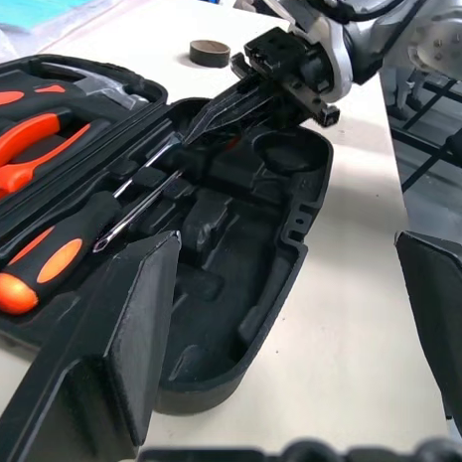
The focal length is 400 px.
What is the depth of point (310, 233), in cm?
27.9
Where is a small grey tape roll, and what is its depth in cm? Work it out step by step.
Pixel: (208, 54)
Opposite edges: (190, 53), (230, 53)
Apparent size = 230 - 190 = 40 px
Real size ≈ 4.9 cm
Distance from the camera = focal length · real size / apparent size = 400 · 4.9 / 40 = 49.0 cm
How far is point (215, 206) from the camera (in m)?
0.243
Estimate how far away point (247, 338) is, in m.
0.175
